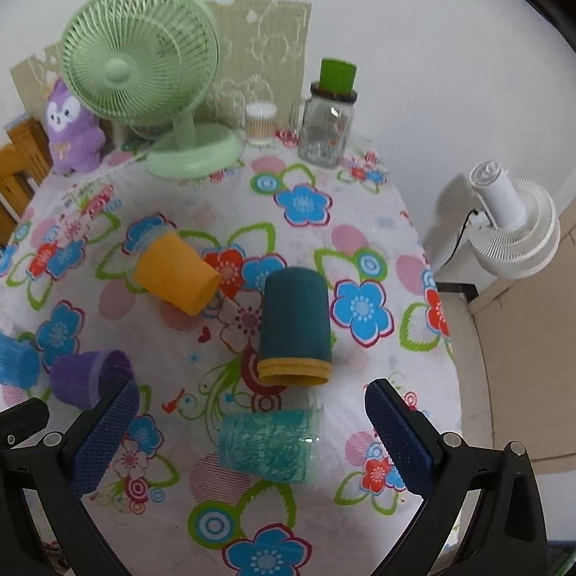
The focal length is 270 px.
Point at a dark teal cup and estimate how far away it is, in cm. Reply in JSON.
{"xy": [296, 328], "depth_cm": 23.0}
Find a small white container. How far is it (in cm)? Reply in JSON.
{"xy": [260, 123], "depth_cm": 39.7}
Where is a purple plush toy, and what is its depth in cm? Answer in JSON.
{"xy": [72, 128], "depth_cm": 33.9}
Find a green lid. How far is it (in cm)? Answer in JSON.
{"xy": [338, 76], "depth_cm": 26.8}
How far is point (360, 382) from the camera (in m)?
0.260
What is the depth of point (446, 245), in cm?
77.2
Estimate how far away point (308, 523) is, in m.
0.196
